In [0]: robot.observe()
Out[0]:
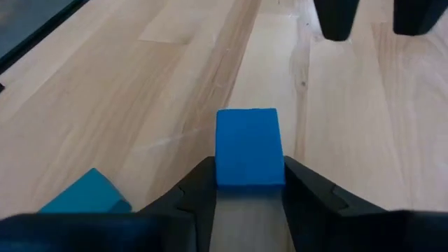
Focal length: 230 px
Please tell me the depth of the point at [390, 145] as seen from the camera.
roughly 117 mm

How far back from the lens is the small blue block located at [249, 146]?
roughly 99 mm

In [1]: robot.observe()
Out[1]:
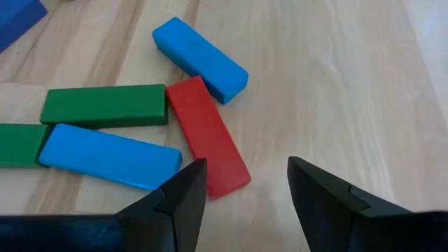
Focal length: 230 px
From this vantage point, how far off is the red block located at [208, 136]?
roughly 134 mm

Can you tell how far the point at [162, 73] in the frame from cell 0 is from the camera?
roughly 163 mm

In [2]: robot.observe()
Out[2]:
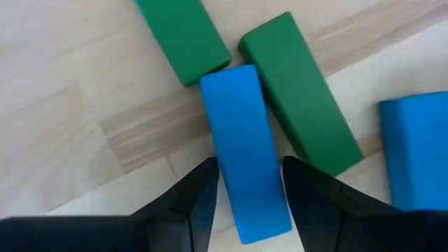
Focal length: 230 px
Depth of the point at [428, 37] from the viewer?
roughly 118 mm

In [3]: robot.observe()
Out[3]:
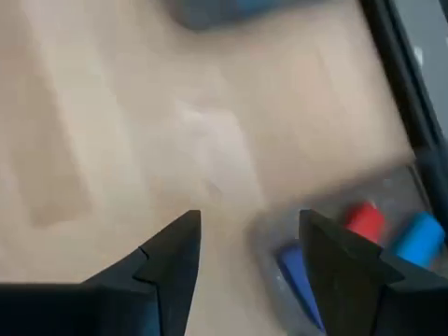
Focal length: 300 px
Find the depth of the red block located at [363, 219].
roughly 261 mm

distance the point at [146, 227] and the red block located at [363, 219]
roughly 185 mm

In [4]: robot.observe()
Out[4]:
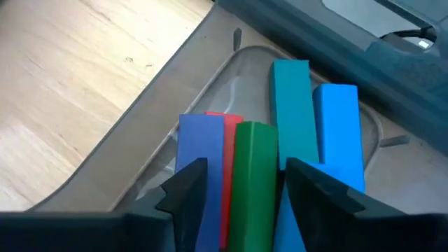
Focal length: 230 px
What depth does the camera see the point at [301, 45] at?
roughly 156 mm

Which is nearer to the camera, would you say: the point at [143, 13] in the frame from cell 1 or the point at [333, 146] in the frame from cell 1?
the point at [333, 146] in the frame from cell 1

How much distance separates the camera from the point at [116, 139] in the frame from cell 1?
roughly 132 mm

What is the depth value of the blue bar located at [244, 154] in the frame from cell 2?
roughly 92 mm

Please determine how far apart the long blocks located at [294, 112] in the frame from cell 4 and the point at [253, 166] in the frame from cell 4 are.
roughly 47 mm

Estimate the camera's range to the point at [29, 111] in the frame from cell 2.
roughly 98 mm

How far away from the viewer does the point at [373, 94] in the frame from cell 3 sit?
roughly 294 mm

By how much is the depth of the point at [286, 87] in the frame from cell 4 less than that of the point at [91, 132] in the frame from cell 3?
105 mm

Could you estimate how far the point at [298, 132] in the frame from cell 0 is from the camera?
roughly 126 mm

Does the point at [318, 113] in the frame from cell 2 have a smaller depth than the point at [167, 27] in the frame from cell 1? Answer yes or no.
yes

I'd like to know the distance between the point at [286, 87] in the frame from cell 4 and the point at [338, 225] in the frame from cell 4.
roughly 94 mm

